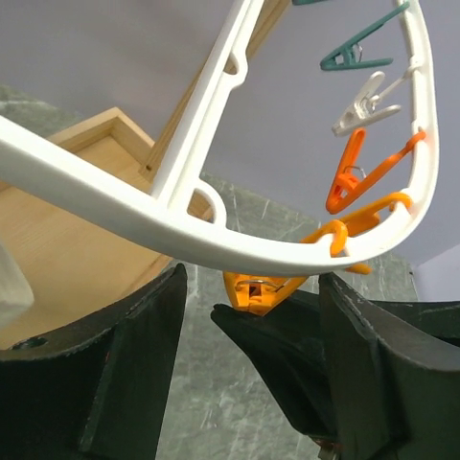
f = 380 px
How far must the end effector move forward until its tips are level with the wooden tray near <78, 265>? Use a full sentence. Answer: The remaining forward travel before the fingers are even with the wooden tray near <78, 265> is 19.4 cm.
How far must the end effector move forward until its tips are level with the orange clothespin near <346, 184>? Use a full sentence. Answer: The remaining forward travel before the fingers are even with the orange clothespin near <346, 184> is 9.5 cm.
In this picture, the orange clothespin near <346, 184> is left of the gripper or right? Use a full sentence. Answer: From the hand's current position, the orange clothespin near <346, 184> is to the right.
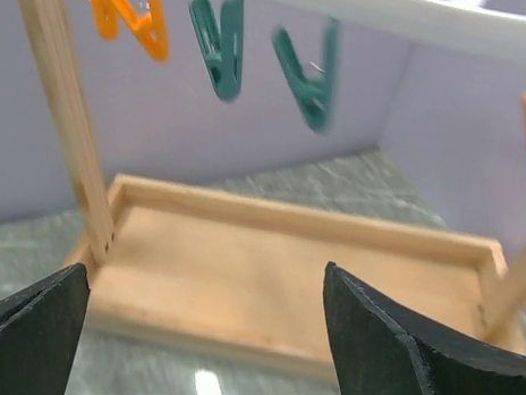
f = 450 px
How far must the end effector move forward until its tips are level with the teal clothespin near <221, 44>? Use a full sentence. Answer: The remaining forward travel before the fingers are even with the teal clothespin near <221, 44> is 14.8 cm.
